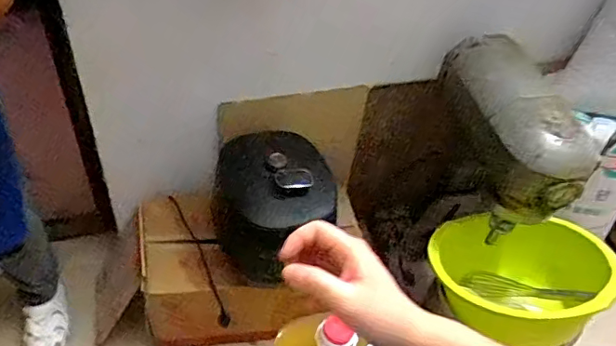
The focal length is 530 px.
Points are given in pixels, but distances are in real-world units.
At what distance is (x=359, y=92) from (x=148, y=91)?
55.5cm

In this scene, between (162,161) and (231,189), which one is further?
(162,161)

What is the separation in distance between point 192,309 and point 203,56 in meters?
0.629

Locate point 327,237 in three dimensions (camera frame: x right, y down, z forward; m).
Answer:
(0.016, 0.055, 0.451)

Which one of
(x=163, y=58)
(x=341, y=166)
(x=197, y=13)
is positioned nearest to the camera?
(x=197, y=13)

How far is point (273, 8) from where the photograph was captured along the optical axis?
112.5 cm

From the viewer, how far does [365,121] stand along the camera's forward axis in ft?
4.999

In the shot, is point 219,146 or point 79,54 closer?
point 79,54

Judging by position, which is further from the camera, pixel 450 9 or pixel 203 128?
pixel 203 128

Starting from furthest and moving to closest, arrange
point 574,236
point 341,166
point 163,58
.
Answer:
point 341,166 → point 574,236 → point 163,58

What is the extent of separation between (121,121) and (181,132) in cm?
16.3

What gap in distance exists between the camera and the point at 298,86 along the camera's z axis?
1.394m

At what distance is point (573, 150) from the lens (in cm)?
115.7

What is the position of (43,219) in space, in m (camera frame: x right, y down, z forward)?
(-0.732, 0.126, 1.420)

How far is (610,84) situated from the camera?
59.52 inches

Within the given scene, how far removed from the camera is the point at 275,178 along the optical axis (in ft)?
3.930

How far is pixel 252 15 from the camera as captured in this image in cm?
114.5

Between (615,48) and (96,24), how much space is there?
127.2cm

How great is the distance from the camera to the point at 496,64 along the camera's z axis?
1.420 m

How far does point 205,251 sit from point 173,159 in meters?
0.320

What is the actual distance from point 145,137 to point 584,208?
1239mm

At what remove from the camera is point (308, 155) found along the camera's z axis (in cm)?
133.2

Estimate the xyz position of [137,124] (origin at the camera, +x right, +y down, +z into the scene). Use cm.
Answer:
(-46.3, -13.2, 142.1)
